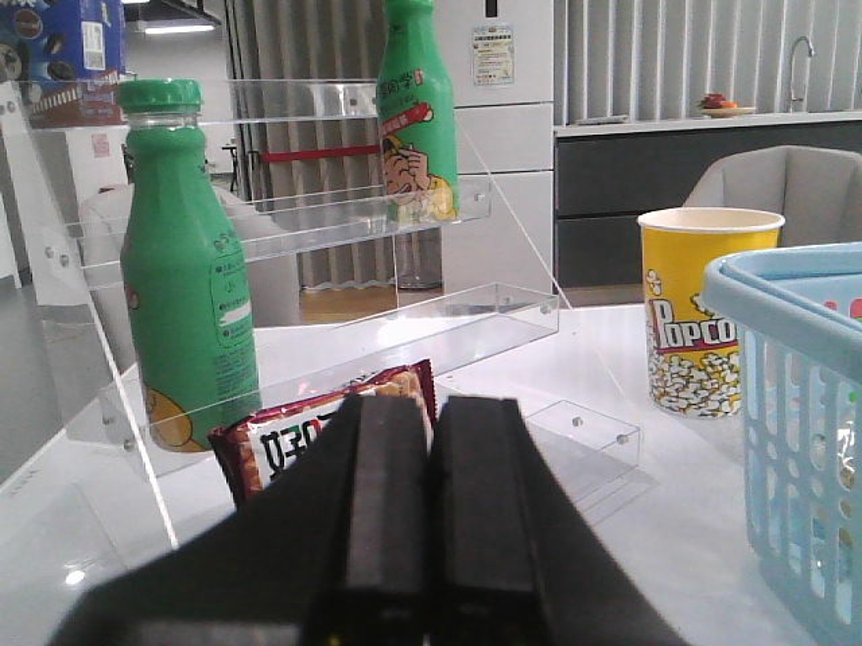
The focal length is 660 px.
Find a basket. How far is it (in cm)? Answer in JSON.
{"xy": [793, 404], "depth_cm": 34.0}
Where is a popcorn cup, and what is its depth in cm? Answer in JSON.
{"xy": [701, 330], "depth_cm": 57.6}
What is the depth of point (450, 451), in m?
0.094
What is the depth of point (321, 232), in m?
0.481
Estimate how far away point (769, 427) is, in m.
0.363
